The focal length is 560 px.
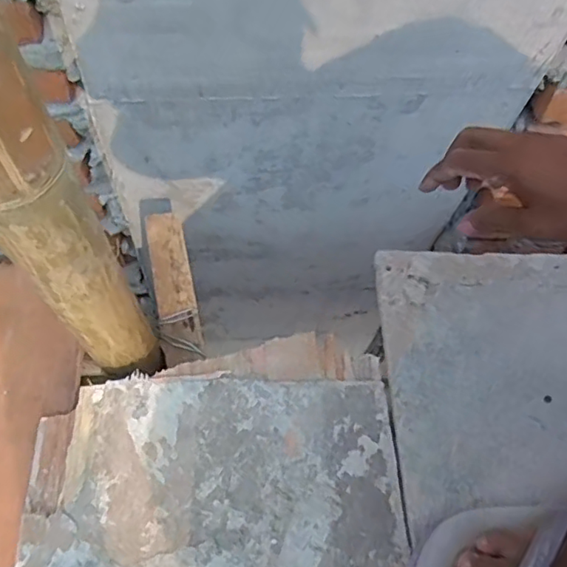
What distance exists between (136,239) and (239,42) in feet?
1.33

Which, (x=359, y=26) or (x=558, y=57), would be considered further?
(x=558, y=57)

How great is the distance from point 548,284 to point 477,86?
0.23 m

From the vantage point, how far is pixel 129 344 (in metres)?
0.51

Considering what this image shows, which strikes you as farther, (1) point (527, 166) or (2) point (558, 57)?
(2) point (558, 57)

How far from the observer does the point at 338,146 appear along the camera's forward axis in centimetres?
70.4

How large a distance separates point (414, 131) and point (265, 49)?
0.757ft

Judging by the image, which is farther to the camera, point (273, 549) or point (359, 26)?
point (359, 26)

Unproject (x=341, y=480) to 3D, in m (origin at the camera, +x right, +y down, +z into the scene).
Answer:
(0.049, 0.171, 0.505)

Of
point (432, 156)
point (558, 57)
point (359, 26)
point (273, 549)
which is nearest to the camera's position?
point (273, 549)

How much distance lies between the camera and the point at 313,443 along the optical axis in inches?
20.21

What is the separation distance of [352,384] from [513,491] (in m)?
0.16

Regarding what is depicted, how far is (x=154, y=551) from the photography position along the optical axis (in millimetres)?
458

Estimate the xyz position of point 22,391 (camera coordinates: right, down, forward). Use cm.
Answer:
(-24.2, 10.0, 51.0)

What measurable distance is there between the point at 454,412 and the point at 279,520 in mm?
191

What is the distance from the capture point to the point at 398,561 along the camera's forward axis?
48.4cm

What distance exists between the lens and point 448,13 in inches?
21.14

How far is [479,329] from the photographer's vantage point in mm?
585

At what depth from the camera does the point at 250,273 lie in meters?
1.02

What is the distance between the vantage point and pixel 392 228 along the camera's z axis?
0.91 metres

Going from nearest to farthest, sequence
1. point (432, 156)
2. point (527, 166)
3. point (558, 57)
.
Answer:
point (527, 166)
point (558, 57)
point (432, 156)

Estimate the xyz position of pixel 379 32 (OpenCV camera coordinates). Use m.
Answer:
(0.095, -0.249, 0.551)

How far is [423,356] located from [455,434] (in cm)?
7.5
